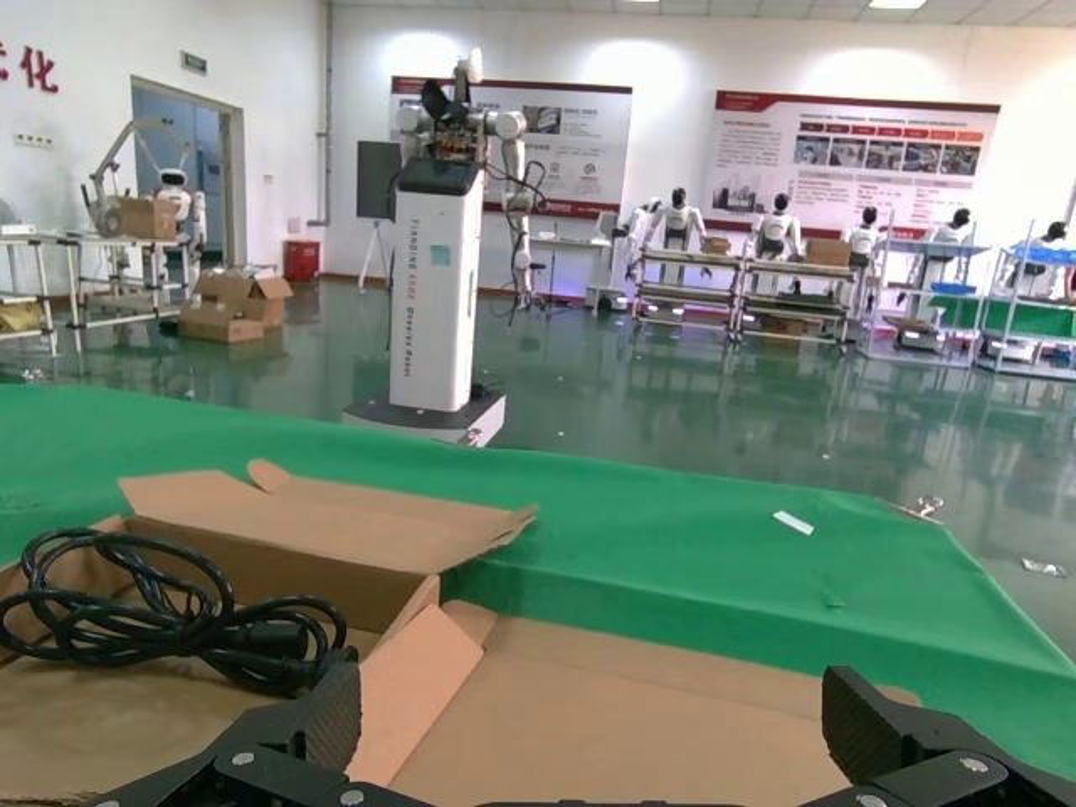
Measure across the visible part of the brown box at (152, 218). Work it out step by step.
True size ≈ 37.2 cm
Edges: (120, 218), (175, 218)
Size in pixels = 175 - 120 = 55 px
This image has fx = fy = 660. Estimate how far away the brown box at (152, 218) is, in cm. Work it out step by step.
Depth = focal length × true size / size in pixels = 660 × 37.2 / 55 = 446.4 cm
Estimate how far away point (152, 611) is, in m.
0.396
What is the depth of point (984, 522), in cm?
268.2
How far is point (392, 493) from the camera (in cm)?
68.8
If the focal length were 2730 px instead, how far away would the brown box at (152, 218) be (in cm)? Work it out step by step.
Depth = focal length × true size / size in pixels = 2730 × 37.2 / 55 = 1846.5 cm
